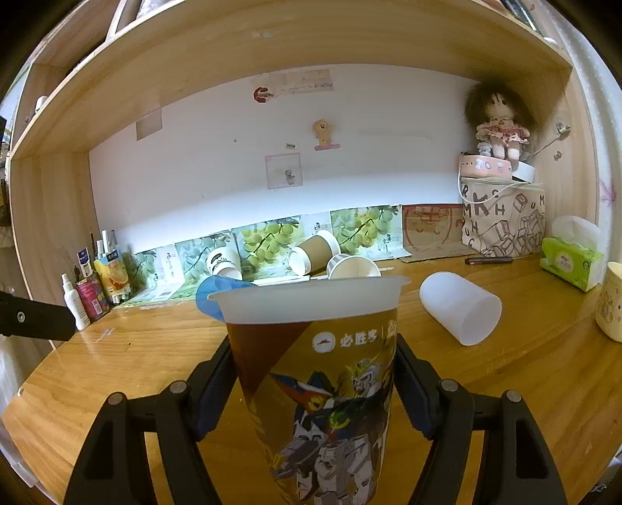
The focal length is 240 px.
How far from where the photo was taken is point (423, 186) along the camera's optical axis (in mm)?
457

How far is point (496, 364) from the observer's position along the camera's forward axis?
0.557ft

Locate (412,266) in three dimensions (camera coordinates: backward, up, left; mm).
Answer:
(-415, 14, -180)

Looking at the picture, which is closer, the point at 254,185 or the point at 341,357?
the point at 341,357

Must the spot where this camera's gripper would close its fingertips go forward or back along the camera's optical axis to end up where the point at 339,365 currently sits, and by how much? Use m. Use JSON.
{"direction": "back", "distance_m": 0.060}

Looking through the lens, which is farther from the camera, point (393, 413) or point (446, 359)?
point (446, 359)

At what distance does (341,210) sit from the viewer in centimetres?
47.4

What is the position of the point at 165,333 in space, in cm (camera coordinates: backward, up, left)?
(-31.2, -9.1, 22.9)

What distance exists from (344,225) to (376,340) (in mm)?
431

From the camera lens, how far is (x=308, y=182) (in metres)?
0.45

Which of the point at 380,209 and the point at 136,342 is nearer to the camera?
the point at 136,342

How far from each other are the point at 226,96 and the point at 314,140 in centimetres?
21.8

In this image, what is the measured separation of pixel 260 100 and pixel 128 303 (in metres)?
0.55

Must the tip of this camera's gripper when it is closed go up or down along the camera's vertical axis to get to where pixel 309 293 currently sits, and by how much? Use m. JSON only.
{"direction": "up", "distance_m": 0.031}

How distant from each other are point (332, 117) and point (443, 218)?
1.077 feet

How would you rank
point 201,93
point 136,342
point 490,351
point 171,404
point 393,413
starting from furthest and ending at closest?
point 201,93 > point 136,342 > point 490,351 > point 393,413 > point 171,404

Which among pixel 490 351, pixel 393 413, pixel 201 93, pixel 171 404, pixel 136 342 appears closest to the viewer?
pixel 171 404

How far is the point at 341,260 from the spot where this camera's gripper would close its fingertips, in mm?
181

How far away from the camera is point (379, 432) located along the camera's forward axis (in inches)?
3.06

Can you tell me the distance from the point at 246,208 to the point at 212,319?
24.3 cm

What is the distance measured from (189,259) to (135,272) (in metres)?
0.19

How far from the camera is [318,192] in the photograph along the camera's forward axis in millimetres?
462

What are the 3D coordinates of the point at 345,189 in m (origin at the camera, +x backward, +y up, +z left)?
(-0.461, 0.171, -0.063)

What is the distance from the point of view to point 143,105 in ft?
1.10

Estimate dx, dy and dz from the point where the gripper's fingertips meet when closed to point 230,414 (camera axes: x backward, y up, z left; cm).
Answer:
(-4.6, -8.6, 7.4)

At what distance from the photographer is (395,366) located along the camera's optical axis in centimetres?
9.5

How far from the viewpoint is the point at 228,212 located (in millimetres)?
469
